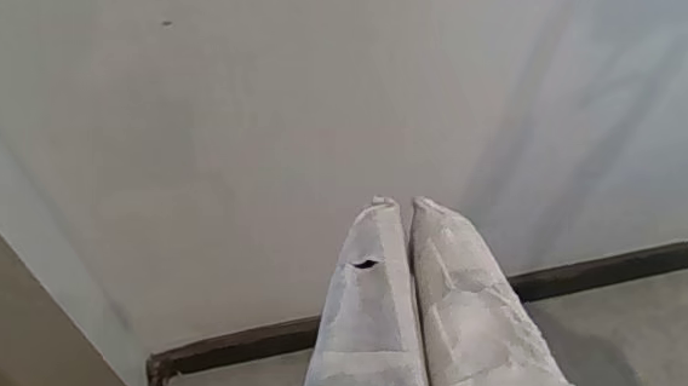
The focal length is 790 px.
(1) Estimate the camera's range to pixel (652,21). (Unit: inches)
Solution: Somewhere near 18.8 inches.
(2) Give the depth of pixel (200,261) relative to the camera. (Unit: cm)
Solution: 59.7 centimetres from the camera.
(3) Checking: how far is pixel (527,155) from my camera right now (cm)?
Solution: Approximately 57.6 centimetres.
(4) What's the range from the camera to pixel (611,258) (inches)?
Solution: I'd say 30.4 inches.
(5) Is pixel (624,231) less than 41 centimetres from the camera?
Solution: no
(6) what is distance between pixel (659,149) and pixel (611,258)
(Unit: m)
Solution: I get 0.191 metres.
